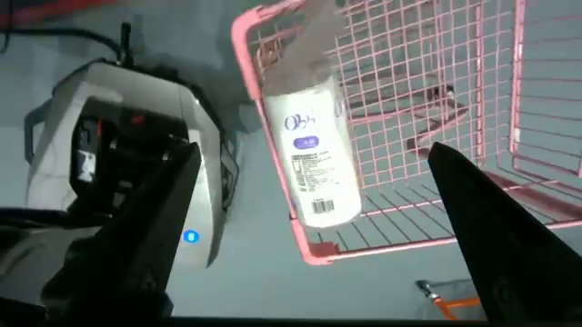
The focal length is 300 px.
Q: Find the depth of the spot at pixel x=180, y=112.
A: 31.5 inches
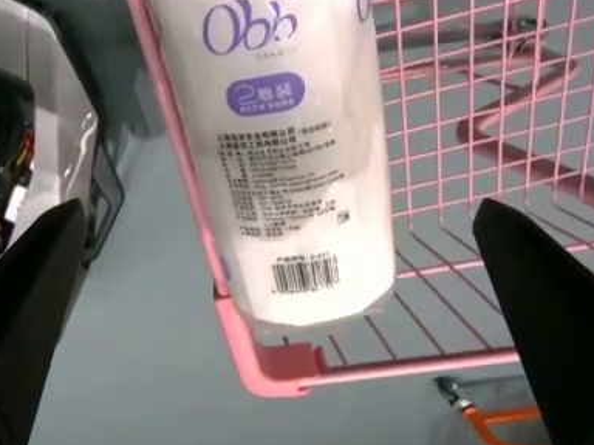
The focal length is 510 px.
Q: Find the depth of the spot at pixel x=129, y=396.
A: 48.7 inches
